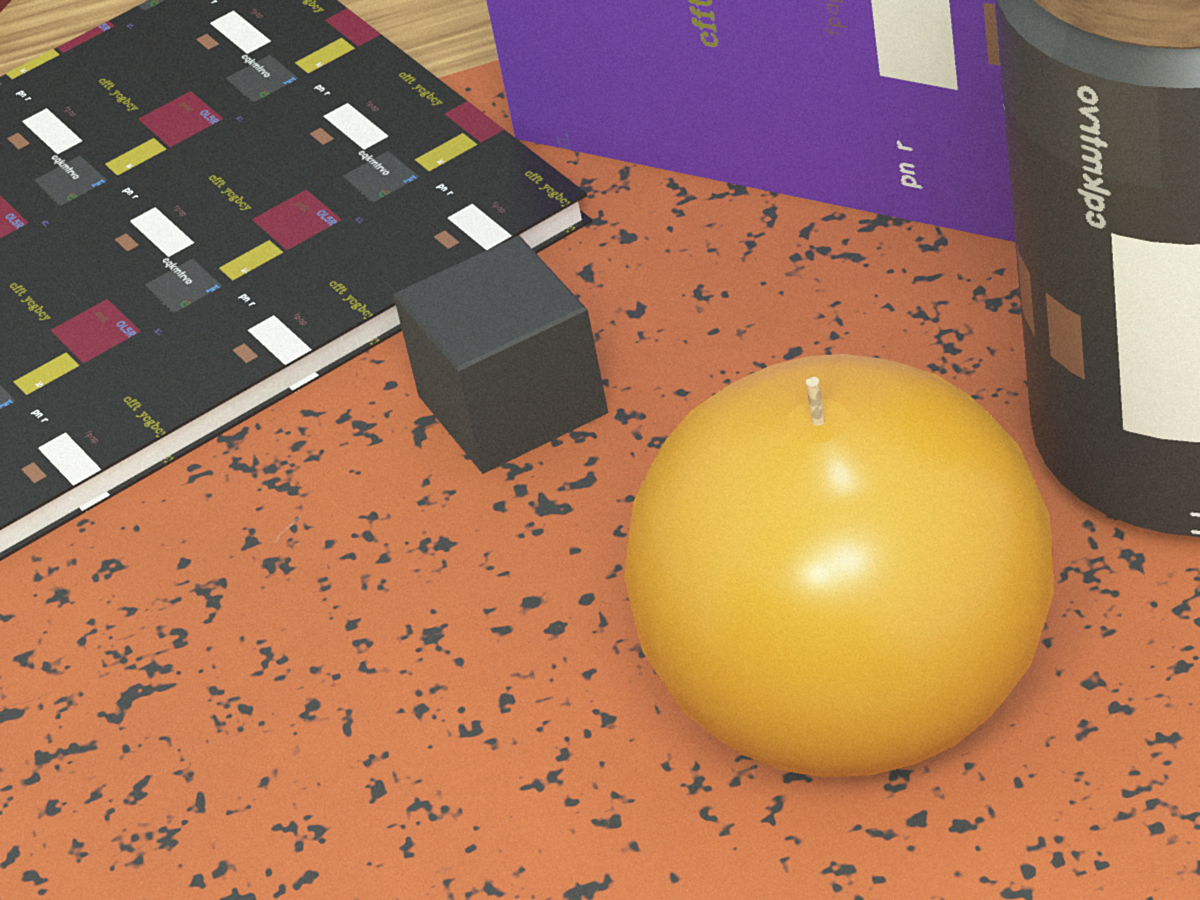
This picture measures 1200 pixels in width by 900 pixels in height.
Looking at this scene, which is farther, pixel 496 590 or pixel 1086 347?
pixel 496 590

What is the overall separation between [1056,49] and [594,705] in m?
0.168

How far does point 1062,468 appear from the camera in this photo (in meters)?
0.717

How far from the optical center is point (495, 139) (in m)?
0.834

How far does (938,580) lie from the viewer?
2.063 ft

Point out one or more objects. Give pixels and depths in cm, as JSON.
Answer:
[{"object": "cube", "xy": [502, 353], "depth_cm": 74.1}]

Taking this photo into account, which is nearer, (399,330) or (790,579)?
(790,579)

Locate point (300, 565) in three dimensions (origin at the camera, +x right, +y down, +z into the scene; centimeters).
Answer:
(-6.6, 2.5, 74.7)

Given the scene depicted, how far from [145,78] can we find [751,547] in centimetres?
30.6

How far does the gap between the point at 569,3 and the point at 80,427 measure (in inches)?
6.03

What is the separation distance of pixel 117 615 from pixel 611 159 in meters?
0.179

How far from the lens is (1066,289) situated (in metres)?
0.677

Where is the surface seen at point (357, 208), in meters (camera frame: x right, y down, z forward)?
(-0.059, -0.059, 0.822)

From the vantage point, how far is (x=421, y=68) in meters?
0.860

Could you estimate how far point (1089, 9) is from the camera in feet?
2.054

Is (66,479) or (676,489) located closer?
(676,489)

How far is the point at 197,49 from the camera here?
881 mm

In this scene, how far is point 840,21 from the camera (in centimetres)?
76.8
